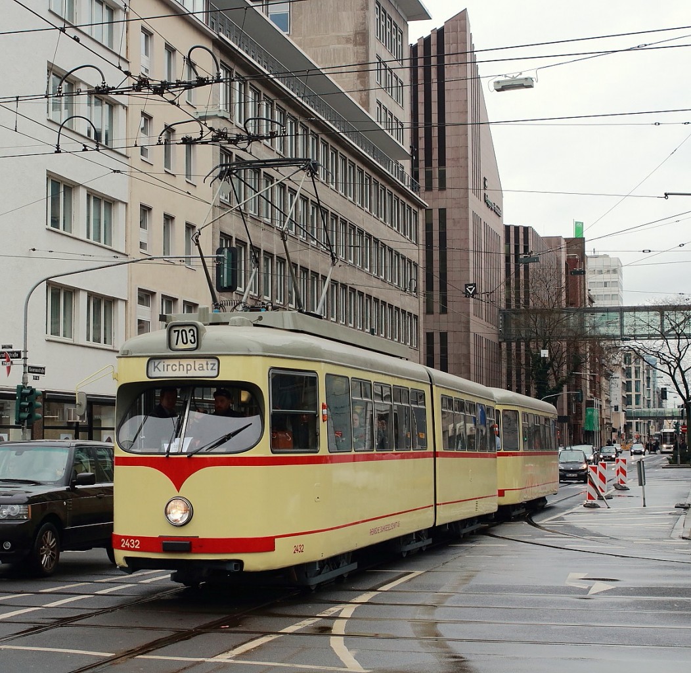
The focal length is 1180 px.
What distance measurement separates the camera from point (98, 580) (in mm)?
14656

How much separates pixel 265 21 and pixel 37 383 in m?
21.5

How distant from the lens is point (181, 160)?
4500 cm

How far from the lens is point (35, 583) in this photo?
1416 cm

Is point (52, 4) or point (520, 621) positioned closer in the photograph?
point (520, 621)

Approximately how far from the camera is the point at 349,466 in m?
13.4

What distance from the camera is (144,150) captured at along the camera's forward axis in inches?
1661

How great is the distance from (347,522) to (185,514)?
2508 millimetres

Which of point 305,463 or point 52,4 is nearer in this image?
point 305,463

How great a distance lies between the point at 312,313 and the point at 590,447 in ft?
200

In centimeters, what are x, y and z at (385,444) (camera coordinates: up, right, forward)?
(-139, 52, 1512)

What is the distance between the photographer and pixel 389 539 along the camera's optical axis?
15.8m

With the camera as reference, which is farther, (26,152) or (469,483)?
(26,152)

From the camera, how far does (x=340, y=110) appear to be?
6209 cm

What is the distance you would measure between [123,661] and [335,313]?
50491 millimetres

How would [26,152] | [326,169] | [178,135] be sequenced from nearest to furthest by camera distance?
1. [26,152]
2. [178,135]
3. [326,169]

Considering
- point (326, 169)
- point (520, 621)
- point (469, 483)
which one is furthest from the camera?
point (326, 169)

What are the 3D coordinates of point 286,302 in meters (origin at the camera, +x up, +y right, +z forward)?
(1.33, -2.34, 46.19)

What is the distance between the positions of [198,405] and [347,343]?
3.28m

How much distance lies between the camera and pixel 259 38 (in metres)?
52.2

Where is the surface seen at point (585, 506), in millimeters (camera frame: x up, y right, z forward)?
(-4658, 6587, 32250)

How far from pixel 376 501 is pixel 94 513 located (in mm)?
4055

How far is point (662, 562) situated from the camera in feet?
56.7
